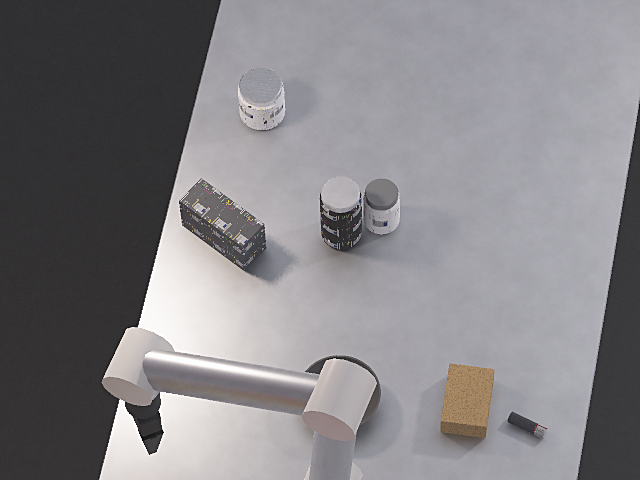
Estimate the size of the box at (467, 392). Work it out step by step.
Real size ≈ 12.2 cm
Edge pixels: (462, 434), (471, 366)
Size in pixels = √((471 − 462)² + (434 − 366)²) = 69 px
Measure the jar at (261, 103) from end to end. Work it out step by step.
Real size ≈ 11.9 cm
Edge pixels: (261, 67), (261, 129)
Size in pixels = 129 − 67 = 62 px
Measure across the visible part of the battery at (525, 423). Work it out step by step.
Real size ≈ 7.1 cm
Edge pixels: (509, 416), (545, 433)
Size in pixels = √((545 − 509)² + (433 − 416)²) = 40 px
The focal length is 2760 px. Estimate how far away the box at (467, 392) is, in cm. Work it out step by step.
Distance from the camera = focal length × real size / size in pixels = 2760 × 12.2 / 69 = 488.0 cm
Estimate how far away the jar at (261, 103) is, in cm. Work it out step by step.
Distance from the camera = focal length × real size / size in pixels = 2760 × 11.9 / 62 = 529.7 cm
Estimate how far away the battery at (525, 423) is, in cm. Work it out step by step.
Distance from the camera = focal length × real size / size in pixels = 2760 × 7.1 / 40 = 489.9 cm
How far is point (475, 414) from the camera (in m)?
4.863
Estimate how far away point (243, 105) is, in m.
5.151
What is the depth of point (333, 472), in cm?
450.9
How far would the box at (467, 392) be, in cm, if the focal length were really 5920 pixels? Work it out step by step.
Distance from the camera = focal length × real size / size in pixels = 5920 × 12.2 / 69 = 1046.7 cm
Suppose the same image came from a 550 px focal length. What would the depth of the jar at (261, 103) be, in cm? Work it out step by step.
Distance from the camera = focal length × real size / size in pixels = 550 × 11.9 / 62 = 105.6 cm
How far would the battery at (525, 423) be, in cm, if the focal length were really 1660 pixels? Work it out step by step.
Distance from the camera = focal length × real size / size in pixels = 1660 × 7.1 / 40 = 294.6 cm
